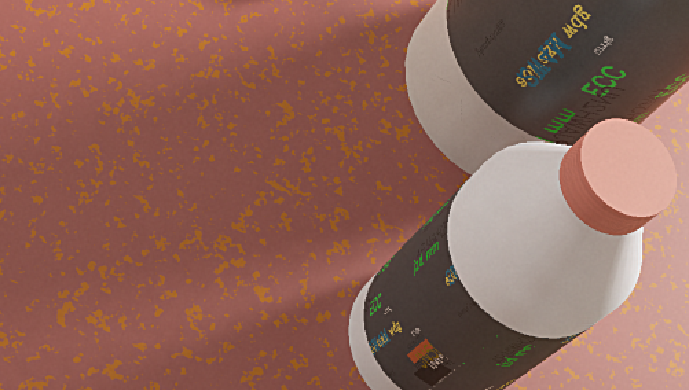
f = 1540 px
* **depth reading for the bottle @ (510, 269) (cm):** 44.3
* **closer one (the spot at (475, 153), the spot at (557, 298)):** spot at (557, 298)
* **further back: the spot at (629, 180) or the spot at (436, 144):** spot at (436, 144)
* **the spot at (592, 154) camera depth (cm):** 42.1
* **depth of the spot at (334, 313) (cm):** 53.8
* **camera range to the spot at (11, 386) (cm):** 48.8
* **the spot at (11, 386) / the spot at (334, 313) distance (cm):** 11.4
